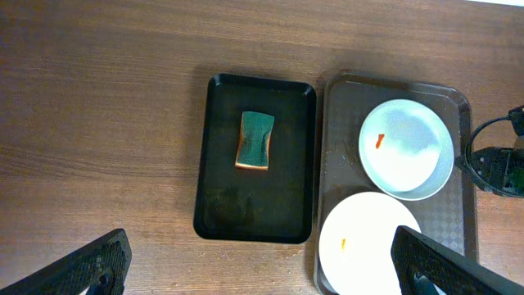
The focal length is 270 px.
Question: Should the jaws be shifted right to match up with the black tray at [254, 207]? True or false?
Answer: false

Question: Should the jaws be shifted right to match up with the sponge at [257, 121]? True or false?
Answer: false

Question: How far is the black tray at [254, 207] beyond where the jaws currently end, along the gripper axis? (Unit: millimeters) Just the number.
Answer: 296

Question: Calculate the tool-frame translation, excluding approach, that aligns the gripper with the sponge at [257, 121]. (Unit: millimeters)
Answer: left by 11, down by 90

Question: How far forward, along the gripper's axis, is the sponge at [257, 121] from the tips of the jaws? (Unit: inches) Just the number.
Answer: 14.3

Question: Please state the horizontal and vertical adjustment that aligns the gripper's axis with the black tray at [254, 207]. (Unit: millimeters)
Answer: left by 16, down by 222

